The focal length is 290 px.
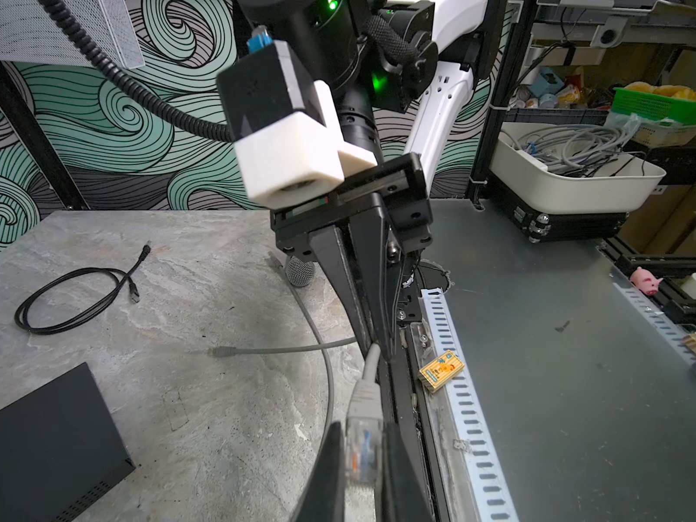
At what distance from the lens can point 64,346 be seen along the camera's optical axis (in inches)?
17.37

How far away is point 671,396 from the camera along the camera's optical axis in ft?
1.227

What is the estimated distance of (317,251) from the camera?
17.5 centimetres

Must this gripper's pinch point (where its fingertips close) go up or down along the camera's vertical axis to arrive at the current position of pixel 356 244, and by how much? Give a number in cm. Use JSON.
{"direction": "up", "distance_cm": 6.2}

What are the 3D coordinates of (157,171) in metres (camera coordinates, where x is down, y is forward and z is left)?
(-0.204, 0.743, 0.467)

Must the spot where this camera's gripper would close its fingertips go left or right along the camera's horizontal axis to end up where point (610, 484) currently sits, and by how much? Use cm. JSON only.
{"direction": "right", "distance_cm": 28.4}

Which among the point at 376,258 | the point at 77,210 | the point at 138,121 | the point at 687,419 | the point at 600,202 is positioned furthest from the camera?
the point at 77,210

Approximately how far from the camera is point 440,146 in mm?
419

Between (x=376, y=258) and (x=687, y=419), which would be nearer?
(x=376, y=258)

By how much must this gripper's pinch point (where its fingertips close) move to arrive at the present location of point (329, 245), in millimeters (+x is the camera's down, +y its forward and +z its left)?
(-61, 80, 14)

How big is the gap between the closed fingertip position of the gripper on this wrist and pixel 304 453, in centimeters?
28.9

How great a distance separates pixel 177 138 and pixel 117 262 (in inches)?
11.71

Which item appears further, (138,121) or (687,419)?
(138,121)

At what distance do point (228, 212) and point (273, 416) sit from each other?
49.0 centimetres

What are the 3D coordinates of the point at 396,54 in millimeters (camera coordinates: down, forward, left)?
(-141, 217, -36)

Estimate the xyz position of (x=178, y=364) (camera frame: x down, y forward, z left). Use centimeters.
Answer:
(13.7, 41.7, 23.8)

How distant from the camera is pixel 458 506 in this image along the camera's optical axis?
0.958 feet

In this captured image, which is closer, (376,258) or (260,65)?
(260,65)

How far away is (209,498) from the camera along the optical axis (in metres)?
0.302

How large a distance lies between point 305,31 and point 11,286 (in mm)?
694

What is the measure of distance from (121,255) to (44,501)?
415 millimetres

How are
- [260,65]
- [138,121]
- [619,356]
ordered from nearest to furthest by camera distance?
[260,65] < [619,356] < [138,121]

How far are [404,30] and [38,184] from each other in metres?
0.893

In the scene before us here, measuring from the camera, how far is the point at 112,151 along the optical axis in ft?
2.345

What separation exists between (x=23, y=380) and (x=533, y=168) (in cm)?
87.6

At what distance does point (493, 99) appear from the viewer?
25.05 inches

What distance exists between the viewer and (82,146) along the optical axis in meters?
0.705
